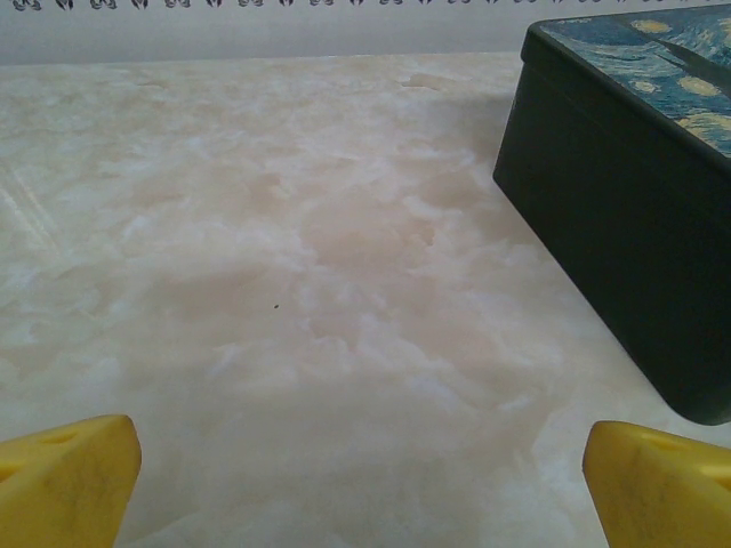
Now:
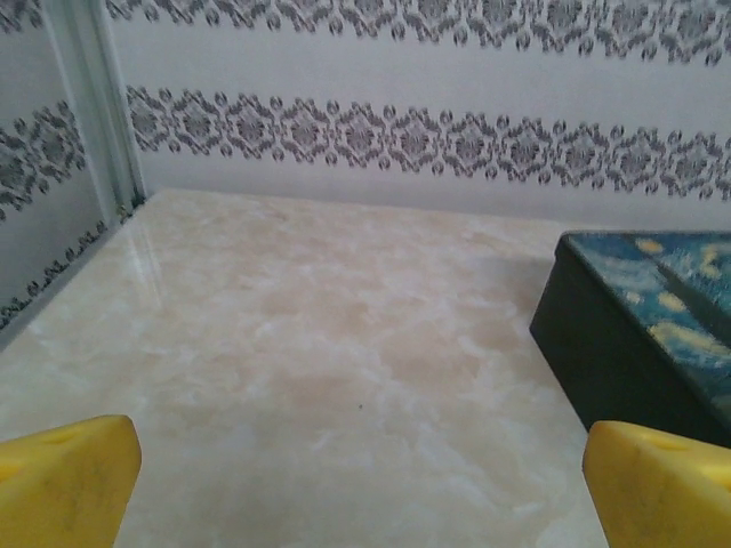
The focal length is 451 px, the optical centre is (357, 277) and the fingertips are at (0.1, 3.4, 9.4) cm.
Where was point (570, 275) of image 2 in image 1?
[546, 79]
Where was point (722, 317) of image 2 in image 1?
out of view
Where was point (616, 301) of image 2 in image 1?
[620, 94]
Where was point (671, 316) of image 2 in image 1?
[703, 105]
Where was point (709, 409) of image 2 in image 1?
out of view
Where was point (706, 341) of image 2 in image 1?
out of view
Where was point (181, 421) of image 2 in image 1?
[11, 369]
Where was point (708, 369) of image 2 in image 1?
out of view
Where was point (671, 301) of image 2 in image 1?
[697, 87]
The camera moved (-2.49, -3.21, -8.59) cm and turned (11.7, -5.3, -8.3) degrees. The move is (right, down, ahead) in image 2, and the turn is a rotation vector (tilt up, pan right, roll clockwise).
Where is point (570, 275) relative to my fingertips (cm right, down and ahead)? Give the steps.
Match in image 1: (546, 79)
Lens distortion: small
With the camera's turn undone = (546, 79) rotated by (-11.7, 5.3, 8.3) degrees = (604, 206)
Disparity in y = 206 - 275 = -69 px
Pixels from centre = 206 - 277 = -71 px
Depth = (focal length * move down - pixels from centre * move ahead) / disparity = (451 * (-3.21) - (-71) * (-8.59)) / (-69) = (-1447.71 - 609.89) / (-69) = -2057.6 / (-69) = 29.8 cm
Right of the camera = (x - centre x) * depth / focal length = (570 - 357) * 29.8 / 451 = 14.1 cm
Down from the camera = (y - centre y) * depth / focal length = (275 - 277) * 29.8 / 451 = -0.1 cm
From the fingertips = (right, down, depth) - fingertips = (14.1, -0.1, 29.8) - (0.1, 3.4, 9.4) = (14.0, -3.5, 20.4) cm
If I closed now, would that point be between the fingertips? no
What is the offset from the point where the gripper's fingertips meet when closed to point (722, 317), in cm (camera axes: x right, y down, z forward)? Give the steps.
Match in image 1: out of view, so can't triangulate
Depth ≈ 24.5 cm
Right of the camera ≈ 20.1 cm
Down from the camera ≈ 2.2 cm
From the fingertips = (right, down, depth) - fingertips = (20.1, 2.2, 24.5) - (0.1, 3.4, 9.4) = (20.0, -1.2, 15.1) cm
If I closed now, would that point be between the fingertips? no
